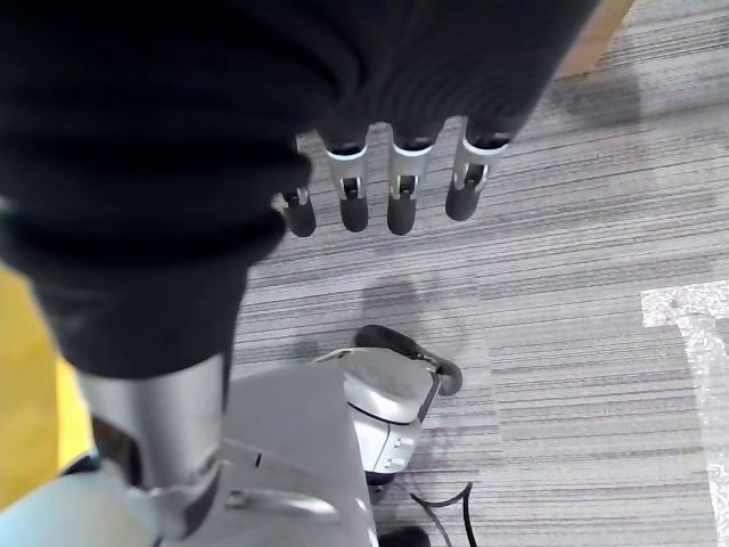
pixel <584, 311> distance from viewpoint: 563 mm.
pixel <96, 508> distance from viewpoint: 98 mm.
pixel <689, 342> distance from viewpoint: 530 mm.
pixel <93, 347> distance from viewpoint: 58 mm.
